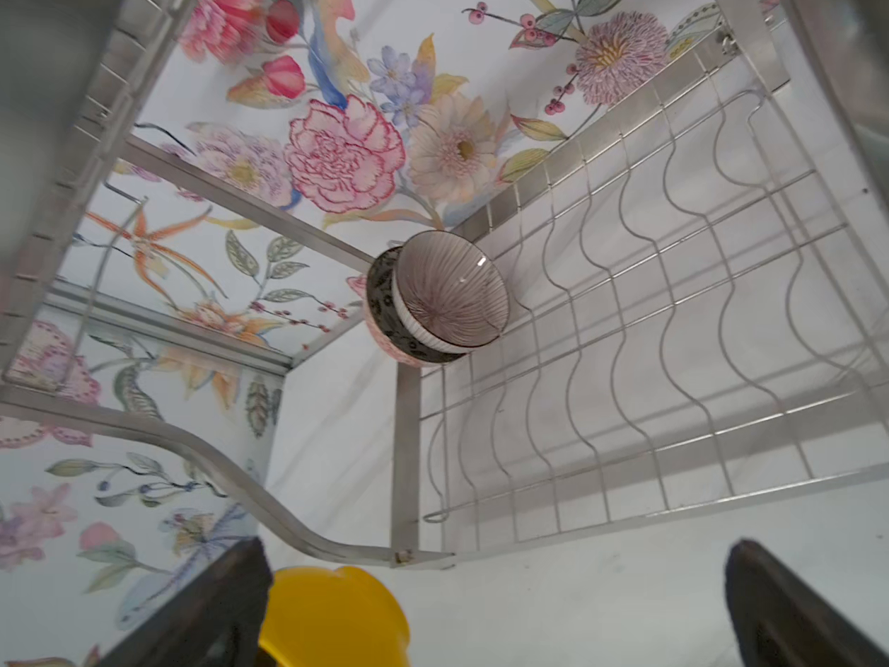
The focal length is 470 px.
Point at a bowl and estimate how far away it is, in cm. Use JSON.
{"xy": [448, 288], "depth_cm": 45.9}
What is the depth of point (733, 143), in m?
0.366
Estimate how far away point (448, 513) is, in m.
0.444
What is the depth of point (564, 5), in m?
0.419
